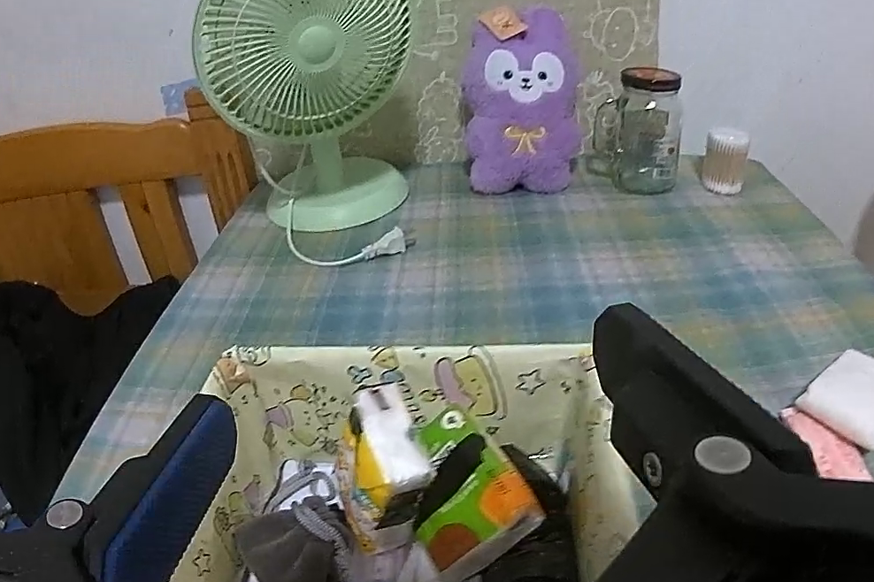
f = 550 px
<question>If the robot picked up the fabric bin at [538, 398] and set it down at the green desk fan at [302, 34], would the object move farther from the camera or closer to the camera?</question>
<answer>Farther.</answer>
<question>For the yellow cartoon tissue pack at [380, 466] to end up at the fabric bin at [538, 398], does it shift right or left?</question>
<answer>Right.</answer>
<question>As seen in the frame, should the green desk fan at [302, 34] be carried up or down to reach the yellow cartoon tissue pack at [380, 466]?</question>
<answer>Down.</answer>
